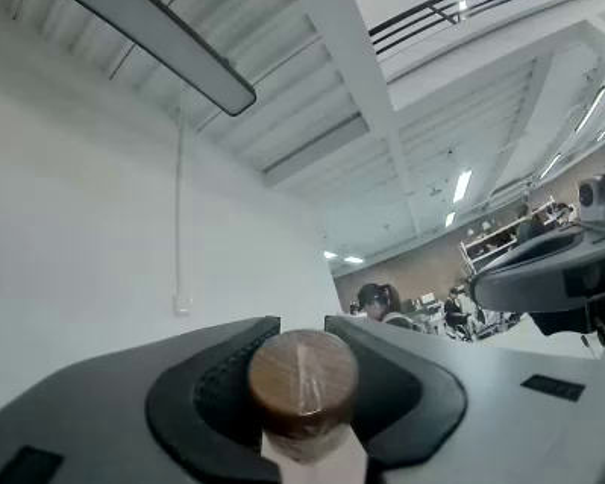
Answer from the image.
**Question:** Would you say point 470,193 sits under 9.4 m away from the camera? (yes/no)
**Answer:** yes

**Question:** Would you say point 267,150 sits under 0.9 m away from the camera? (yes/no)
**Answer:** no

**Question:** Would you say point 208,176 sits under 2.7 m away from the camera? (yes/no)
**Answer:** yes

**Question:** Would you say point 388,64 sits under 0.73 m away from the camera? (yes/no)
**Answer:** no

